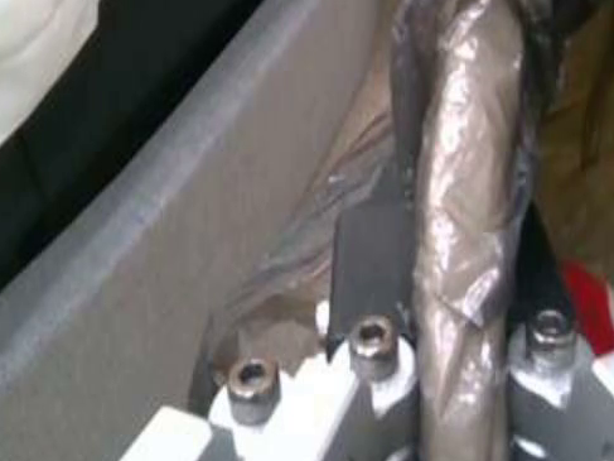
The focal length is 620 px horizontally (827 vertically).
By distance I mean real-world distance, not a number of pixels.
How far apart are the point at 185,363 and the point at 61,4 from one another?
0.922 feet

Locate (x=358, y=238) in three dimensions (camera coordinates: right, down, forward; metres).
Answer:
(0.011, 0.001, 0.127)

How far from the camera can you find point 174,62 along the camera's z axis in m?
0.569

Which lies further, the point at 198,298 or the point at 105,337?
the point at 198,298

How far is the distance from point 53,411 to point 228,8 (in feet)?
1.062

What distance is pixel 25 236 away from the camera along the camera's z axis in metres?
0.476

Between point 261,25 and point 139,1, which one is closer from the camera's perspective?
point 139,1

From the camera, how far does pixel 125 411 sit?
0.539 meters

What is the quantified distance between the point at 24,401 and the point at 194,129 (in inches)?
8.45

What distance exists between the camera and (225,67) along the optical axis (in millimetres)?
610

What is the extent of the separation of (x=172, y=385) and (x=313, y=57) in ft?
1.066

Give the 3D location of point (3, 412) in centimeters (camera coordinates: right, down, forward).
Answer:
(-19.8, 8.9, 43.7)

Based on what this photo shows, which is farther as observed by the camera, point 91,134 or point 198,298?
point 198,298

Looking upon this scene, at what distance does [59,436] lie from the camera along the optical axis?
0.483 metres

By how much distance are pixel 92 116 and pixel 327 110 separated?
34.9cm

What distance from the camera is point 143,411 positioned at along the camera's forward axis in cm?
55.6

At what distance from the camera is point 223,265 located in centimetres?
62.2

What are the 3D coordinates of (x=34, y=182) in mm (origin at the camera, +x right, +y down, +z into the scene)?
(-199, -28, 477)

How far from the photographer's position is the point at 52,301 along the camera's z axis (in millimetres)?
462

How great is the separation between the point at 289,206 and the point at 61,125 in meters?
0.303

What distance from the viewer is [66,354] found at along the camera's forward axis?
46.9cm
